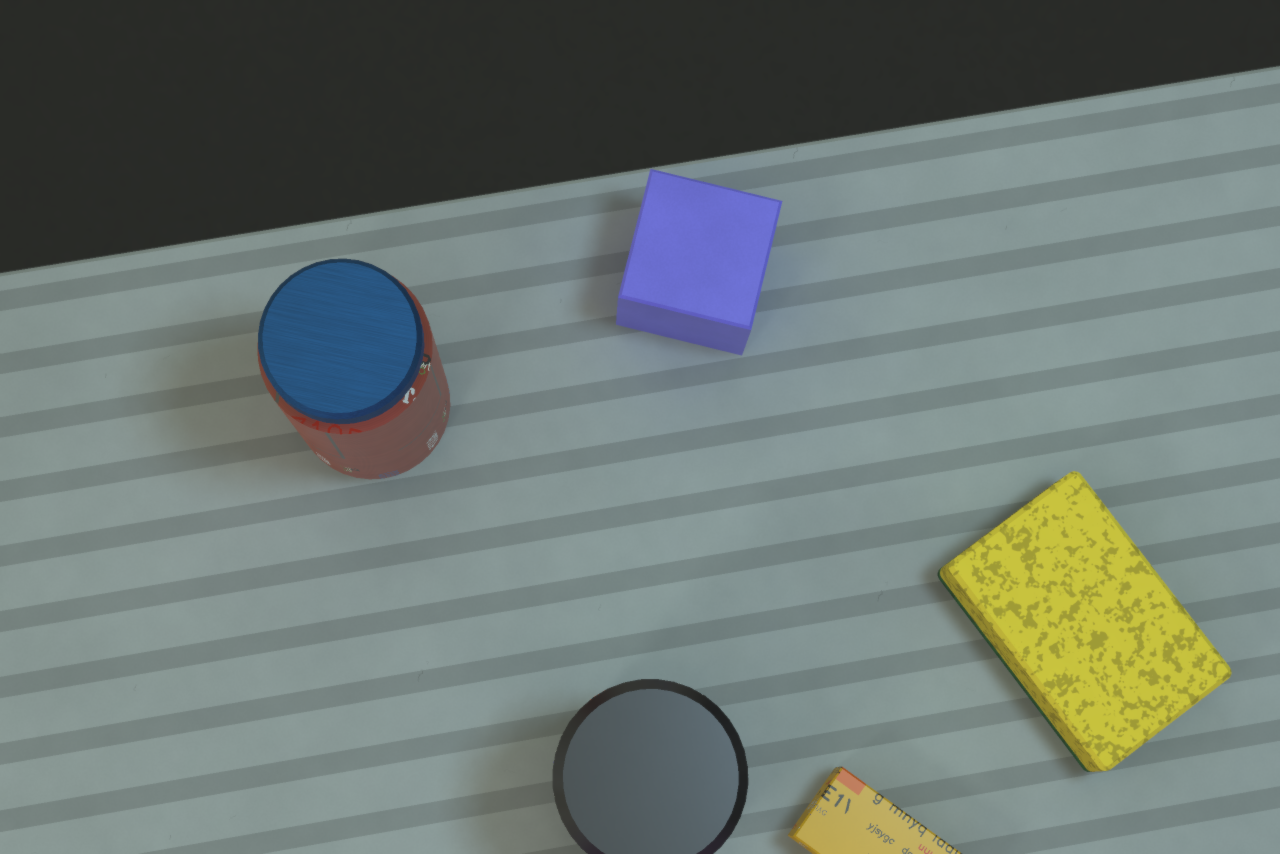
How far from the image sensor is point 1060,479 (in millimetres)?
960

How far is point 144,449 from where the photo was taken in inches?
38.76

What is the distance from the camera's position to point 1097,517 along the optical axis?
0.956 meters

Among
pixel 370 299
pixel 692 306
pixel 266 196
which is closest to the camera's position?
pixel 370 299

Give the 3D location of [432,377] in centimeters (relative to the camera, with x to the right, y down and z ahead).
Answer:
(-8.0, -1.9, 88.2)

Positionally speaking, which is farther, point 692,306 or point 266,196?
point 266,196

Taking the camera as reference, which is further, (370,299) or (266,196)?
(266,196)

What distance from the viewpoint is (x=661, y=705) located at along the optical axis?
86.3 centimetres

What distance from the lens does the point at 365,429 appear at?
33.86 inches

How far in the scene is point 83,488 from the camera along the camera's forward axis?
38.63 inches

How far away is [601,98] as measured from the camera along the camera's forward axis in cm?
186.0

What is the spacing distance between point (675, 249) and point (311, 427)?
0.587ft

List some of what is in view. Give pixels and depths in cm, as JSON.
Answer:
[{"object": "jar", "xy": [354, 367], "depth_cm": 84.4}, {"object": "sponge", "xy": [1084, 624], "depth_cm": 94.9}]

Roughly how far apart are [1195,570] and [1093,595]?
0.210 feet

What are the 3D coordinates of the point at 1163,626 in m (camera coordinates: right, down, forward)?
(0.217, 0.083, 0.949)

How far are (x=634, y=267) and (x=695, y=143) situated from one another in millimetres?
927

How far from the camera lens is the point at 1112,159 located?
40.04 inches

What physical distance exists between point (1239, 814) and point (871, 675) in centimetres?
16.6
